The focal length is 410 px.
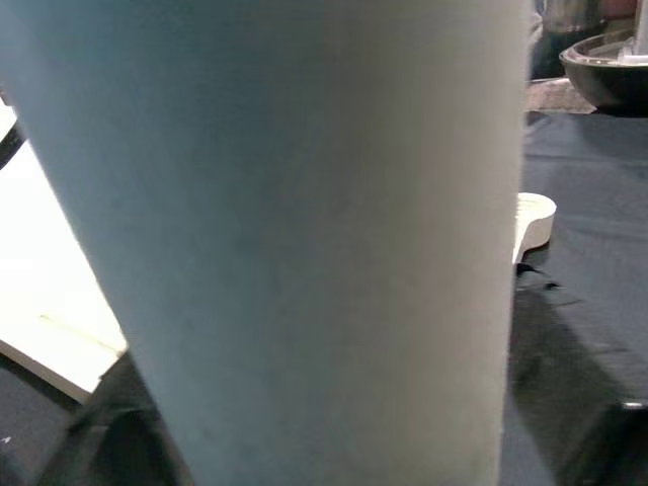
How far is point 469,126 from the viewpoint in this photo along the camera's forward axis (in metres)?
0.050

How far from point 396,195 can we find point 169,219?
0.092 ft

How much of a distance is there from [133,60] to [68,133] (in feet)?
0.045

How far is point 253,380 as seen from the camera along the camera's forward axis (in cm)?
5.7

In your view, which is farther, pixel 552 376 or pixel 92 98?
pixel 552 376

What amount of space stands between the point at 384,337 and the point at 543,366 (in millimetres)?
37

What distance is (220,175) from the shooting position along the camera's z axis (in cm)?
4.8

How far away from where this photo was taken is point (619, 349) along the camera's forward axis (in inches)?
2.53

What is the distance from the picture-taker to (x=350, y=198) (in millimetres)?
49

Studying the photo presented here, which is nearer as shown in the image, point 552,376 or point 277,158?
point 277,158

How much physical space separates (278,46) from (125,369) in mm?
59

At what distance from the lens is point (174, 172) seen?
0.049 m

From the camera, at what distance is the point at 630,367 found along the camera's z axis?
0.061 m

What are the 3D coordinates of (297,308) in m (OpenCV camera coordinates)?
(-0.003, 0.009, 0.053)

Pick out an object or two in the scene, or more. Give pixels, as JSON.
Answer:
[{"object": "dark bowl", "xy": [608, 71]}]

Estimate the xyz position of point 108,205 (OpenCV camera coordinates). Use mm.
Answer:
(-28, -4, 53)

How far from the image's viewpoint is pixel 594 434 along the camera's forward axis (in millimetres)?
61
